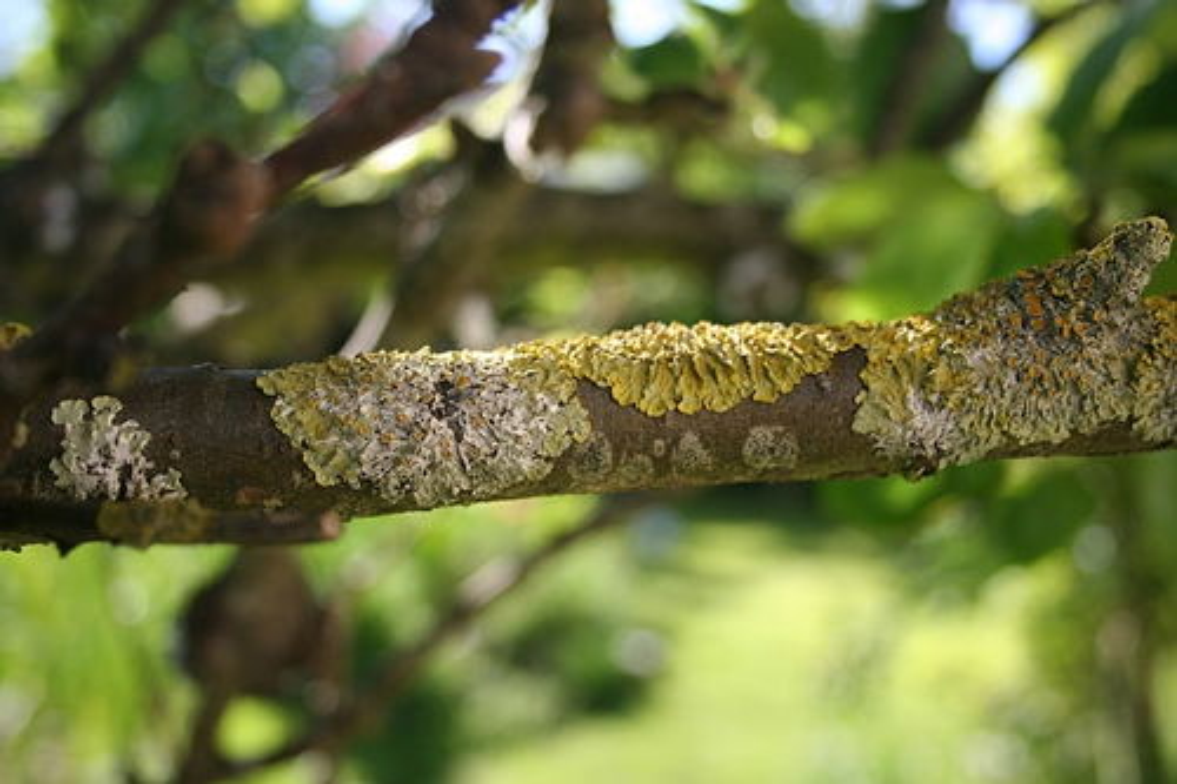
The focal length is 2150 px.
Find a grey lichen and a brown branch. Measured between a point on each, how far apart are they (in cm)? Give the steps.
Grey lichen: pixel (427, 422), depth: about 34.0 cm
Brown branch: pixel (434, 639), depth: about 72.5 cm
Difference across the image: about 8.3 cm
Depth difference = 72.5 - 34.0 = 38.5 cm
Straight-line distance = sqrt(difference across the image^2 + depth difference^2) = sqrt(8.3^2 + 38.5^2) = 39.4 cm
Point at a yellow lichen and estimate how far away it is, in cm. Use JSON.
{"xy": [695, 363], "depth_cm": 34.9}
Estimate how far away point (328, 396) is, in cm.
33.7
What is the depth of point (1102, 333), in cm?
35.6
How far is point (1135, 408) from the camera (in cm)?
35.3
